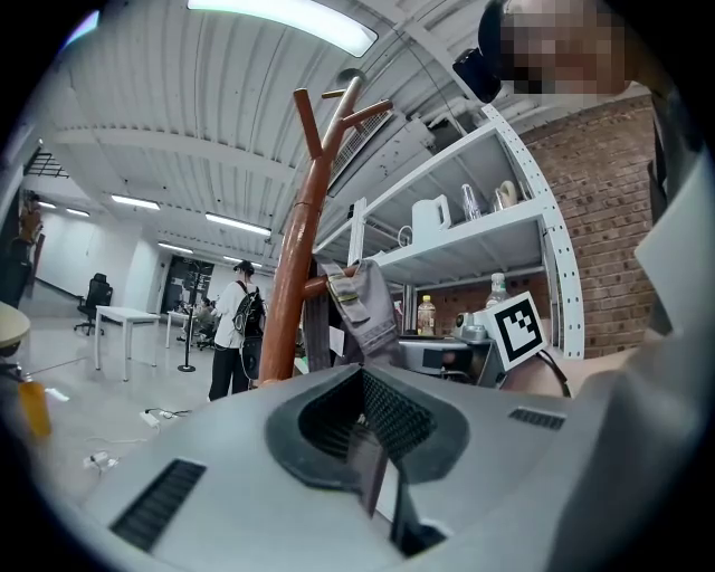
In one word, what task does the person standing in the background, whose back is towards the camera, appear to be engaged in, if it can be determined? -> Unclear
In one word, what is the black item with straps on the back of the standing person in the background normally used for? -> Carrying
What distance is the pole at pixel (292, 257) from the camera at? -> About 15.4 cm.
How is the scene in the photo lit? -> Brightly, by ceiling lights
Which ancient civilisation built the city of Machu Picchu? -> Machu Picchu was built by the Inca civilisation in the fifteenth century.
